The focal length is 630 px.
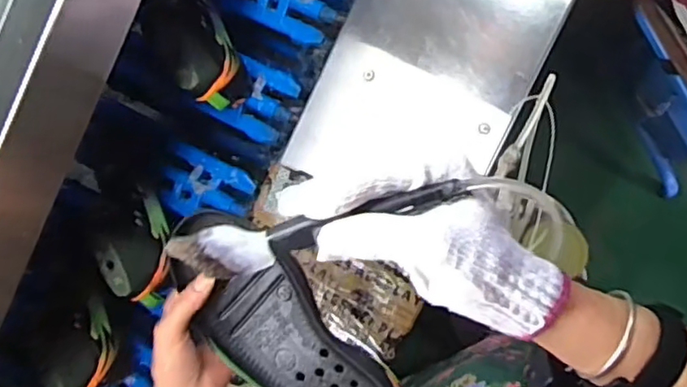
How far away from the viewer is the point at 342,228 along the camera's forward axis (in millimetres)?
346

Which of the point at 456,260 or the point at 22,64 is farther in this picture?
the point at 22,64

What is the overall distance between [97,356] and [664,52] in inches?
34.43

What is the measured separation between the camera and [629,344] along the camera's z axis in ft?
1.248

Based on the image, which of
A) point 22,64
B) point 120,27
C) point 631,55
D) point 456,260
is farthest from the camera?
point 631,55

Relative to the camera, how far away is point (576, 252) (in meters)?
0.721

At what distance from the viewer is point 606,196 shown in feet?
4.652

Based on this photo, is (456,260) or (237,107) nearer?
(456,260)

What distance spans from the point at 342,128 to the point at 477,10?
209 mm

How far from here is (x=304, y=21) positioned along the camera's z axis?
831mm

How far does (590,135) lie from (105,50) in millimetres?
1160

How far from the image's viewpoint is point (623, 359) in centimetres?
38.4

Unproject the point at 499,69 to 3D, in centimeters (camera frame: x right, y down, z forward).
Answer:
(17.7, -14.1, 71.0)

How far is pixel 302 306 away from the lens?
0.514 metres

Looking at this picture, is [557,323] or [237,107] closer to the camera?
[557,323]

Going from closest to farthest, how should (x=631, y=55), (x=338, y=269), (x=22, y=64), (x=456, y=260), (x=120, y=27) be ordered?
(x=456, y=260) → (x=22, y=64) → (x=120, y=27) → (x=338, y=269) → (x=631, y=55)

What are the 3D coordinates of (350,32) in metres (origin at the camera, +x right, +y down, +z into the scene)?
(0.008, -0.195, 0.758)

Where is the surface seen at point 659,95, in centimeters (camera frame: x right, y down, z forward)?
(52.6, -16.3, 103.4)

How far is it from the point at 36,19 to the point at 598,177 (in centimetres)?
126.1

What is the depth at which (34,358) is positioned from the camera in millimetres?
770

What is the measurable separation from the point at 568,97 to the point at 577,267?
2.441 ft

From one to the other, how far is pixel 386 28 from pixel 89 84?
1.233ft

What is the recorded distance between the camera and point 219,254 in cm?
36.0
